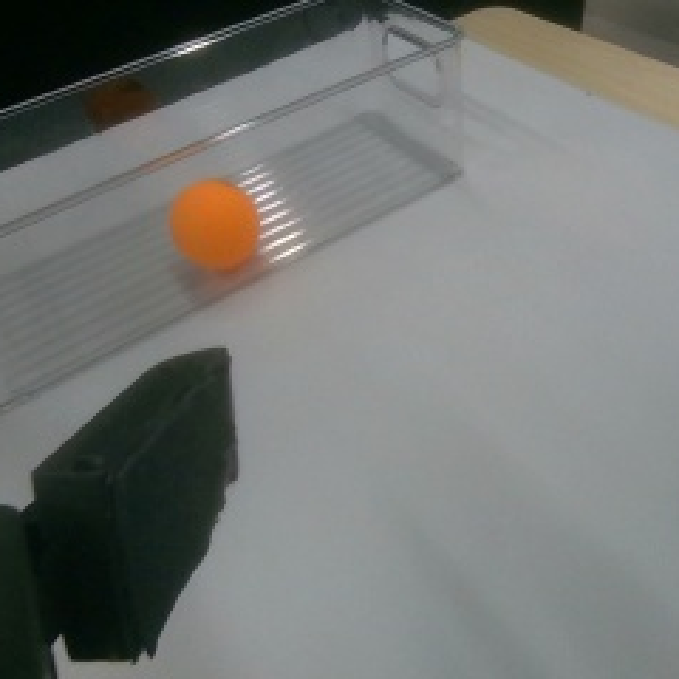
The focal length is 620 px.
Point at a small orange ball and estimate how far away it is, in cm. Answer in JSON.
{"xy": [213, 213], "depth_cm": 26.4}
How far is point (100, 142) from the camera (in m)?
0.304
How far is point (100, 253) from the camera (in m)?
0.317
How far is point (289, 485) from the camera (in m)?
0.218
